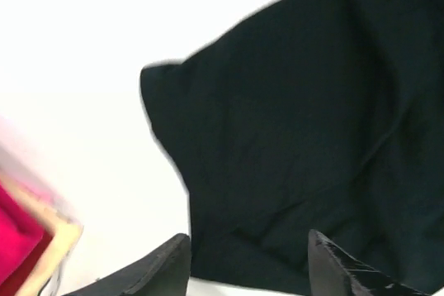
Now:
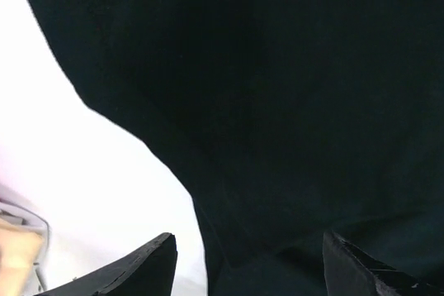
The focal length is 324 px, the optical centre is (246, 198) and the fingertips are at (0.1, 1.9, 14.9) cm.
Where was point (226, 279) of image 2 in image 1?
[203, 251]
